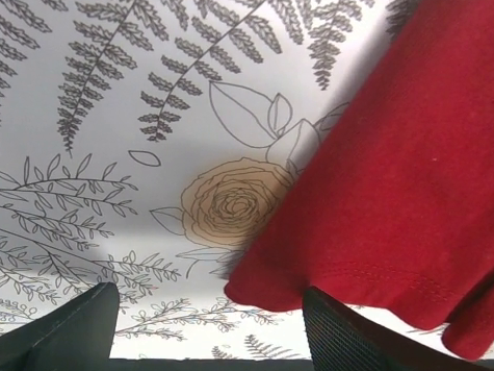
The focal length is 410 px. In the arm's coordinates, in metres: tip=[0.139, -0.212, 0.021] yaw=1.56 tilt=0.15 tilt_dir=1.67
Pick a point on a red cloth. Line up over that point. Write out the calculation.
Red cloth: at (416, 217)
Spot straight below the gripper: (202, 270)
Gap right in the picture: about 0.070 m
Gap up in the picture: about 0.030 m
Picture right, in the arm's axes = (cos(yaw), sin(yaw)) = (cos(1.56), sin(1.56)) = (0.011, 1.000)
Picture up, in the arm's axes = (-sin(yaw), cos(yaw)) = (-1.000, 0.011)
Move = gap right * picture right + gap up * picture up = 0.070 * (0.011, 1.000) + 0.030 * (-1.000, 0.011) = (-0.029, 0.070) m
Target = tip + move = (0.139, -0.212) + (-0.029, 0.070) = (0.110, -0.142) m
Length of the move = sqrt((-0.029)^2 + 0.070^2) = 0.076 m
Lined up before the move (within 0.02 m)? 0.076 >= 0.02, so no
